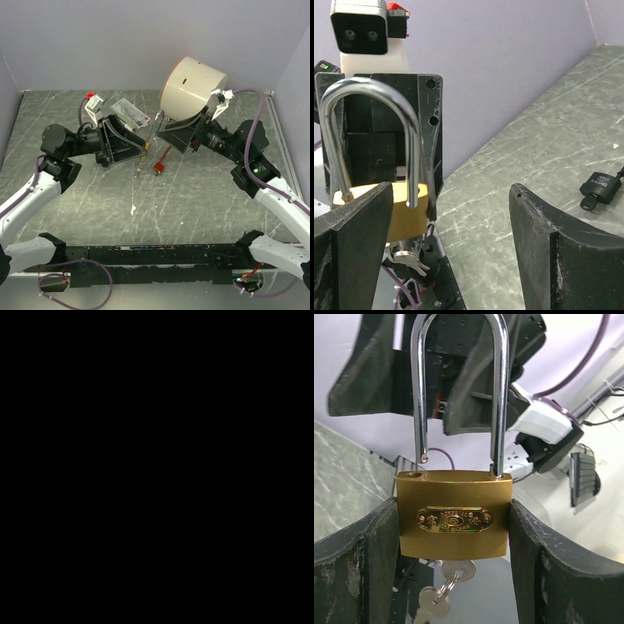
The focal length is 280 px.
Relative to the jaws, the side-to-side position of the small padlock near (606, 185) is 26 cm right.
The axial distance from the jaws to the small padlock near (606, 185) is 20 cm.
